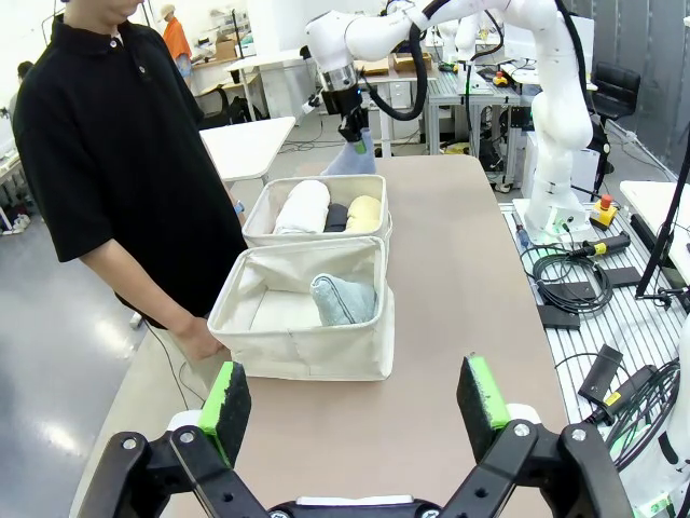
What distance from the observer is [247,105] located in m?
3.515

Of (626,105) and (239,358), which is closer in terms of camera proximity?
(239,358)

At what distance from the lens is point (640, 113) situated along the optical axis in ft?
8.947

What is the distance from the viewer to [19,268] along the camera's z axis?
2.731 metres

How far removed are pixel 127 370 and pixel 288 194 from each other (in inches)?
59.55

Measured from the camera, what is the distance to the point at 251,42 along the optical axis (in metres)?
3.514

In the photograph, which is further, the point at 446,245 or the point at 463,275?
the point at 446,245

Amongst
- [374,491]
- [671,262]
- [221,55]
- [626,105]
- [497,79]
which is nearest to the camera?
[374,491]

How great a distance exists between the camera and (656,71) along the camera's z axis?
231.3cm

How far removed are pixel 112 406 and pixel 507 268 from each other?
1.847 meters

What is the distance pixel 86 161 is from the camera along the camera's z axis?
1.737 feet

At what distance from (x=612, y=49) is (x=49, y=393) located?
5383mm

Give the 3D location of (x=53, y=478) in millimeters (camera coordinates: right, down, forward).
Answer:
(-1400, 1036, 1294)

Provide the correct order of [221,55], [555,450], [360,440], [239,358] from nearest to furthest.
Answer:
[555,450], [360,440], [239,358], [221,55]

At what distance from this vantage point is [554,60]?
73.6cm

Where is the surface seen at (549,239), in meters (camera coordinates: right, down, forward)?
(0.601, -0.072, 1.034)

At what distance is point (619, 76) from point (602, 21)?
103.1 cm

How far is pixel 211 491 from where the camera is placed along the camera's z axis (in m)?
0.077

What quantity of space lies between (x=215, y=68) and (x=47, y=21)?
2.198 meters

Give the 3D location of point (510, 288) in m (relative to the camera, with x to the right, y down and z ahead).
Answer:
(0.336, 0.050, 0.738)

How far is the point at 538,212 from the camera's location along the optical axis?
3.433ft

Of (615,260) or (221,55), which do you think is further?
(221,55)

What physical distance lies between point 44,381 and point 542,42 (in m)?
2.753
